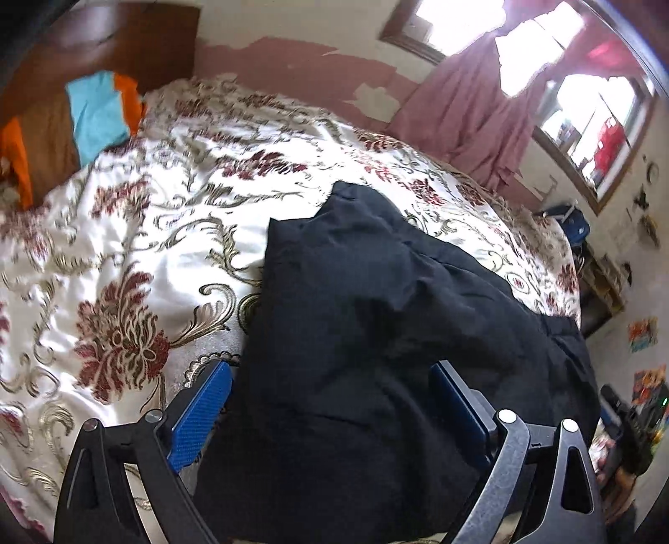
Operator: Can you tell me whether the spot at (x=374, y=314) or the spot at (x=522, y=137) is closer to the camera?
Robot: spot at (x=374, y=314)
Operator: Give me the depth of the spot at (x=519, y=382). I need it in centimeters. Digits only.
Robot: 17.4
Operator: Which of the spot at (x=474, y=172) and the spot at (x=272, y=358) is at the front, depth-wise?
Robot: spot at (x=272, y=358)
